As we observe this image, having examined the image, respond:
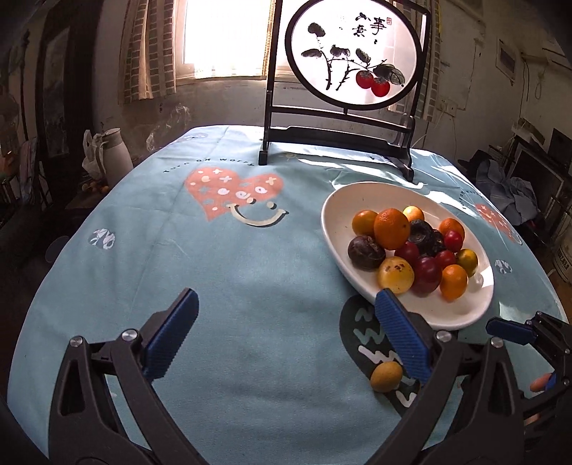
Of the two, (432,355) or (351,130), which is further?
(351,130)

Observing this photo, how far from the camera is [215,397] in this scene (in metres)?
0.121

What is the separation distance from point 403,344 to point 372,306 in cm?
12.6

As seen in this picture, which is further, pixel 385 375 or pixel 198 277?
pixel 198 277

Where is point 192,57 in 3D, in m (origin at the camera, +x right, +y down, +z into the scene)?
(-0.472, -0.852, 0.784)

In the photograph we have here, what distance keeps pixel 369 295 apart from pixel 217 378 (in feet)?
0.459

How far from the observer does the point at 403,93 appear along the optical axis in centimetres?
36.8

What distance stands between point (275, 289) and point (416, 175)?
47.1 centimetres

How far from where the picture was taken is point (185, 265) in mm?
209

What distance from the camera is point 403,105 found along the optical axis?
0.757 m

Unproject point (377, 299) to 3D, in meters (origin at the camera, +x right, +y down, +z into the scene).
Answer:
(0.051, 0.040, 0.109)

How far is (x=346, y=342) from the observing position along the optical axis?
16.7cm

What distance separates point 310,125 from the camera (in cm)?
103.0

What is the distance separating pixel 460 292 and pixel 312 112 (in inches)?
16.85

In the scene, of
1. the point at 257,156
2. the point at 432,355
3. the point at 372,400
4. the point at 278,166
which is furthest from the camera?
the point at 257,156

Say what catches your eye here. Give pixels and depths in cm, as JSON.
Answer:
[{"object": "white plate", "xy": [336, 221], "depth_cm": 27.1}, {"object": "white jug", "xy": [113, 154], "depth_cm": 63.6}]

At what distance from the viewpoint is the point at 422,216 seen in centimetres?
26.0

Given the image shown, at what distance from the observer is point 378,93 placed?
38.8cm
